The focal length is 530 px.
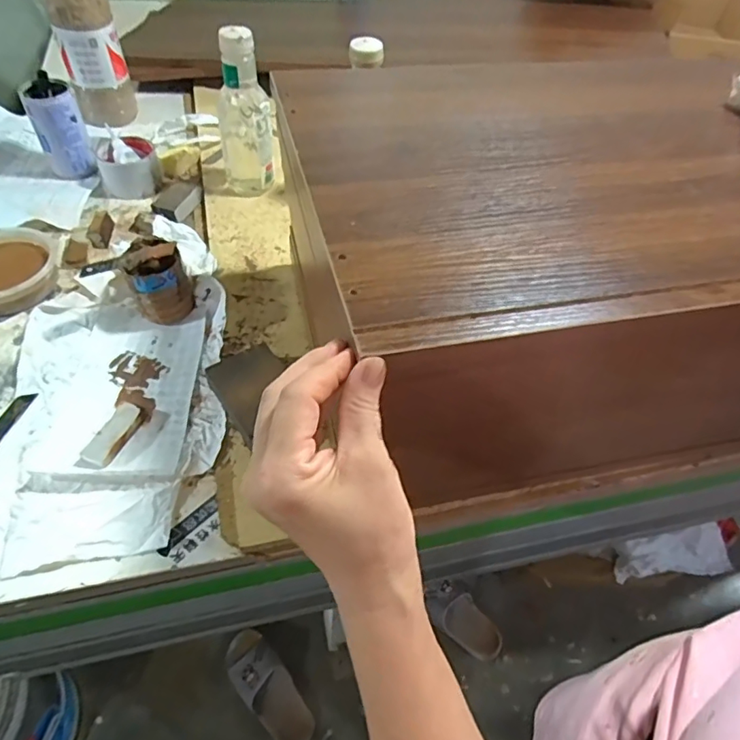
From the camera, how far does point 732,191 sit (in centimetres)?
40.0

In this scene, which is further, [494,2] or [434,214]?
[494,2]

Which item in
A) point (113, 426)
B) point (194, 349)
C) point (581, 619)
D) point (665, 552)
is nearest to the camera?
point (113, 426)

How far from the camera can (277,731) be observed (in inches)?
40.83

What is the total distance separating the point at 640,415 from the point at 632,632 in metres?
1.070

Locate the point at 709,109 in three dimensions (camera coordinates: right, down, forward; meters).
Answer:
(0.316, -0.243, 0.494)

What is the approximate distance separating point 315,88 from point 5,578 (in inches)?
18.95

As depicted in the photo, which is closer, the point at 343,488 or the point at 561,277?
the point at 343,488

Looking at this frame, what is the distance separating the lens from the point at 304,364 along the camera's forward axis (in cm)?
27.9

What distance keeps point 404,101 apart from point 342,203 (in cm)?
16.2

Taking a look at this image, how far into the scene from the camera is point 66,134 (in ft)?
2.429

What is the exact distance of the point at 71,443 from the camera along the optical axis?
50.4 cm

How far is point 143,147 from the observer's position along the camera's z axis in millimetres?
782

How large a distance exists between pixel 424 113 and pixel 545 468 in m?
0.325

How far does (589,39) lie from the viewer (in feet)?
2.997

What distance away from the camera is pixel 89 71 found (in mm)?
817

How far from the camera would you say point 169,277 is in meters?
0.574

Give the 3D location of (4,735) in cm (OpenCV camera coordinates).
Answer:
(-55.7, 55.7, 80.8)

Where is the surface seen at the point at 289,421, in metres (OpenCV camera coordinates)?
(-0.037, 0.024, 0.245)

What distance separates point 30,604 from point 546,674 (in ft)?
3.663

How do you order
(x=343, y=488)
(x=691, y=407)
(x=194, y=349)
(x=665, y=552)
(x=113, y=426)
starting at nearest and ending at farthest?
(x=343, y=488)
(x=691, y=407)
(x=113, y=426)
(x=194, y=349)
(x=665, y=552)

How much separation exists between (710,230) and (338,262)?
0.257 meters

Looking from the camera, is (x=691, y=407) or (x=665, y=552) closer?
(x=691, y=407)
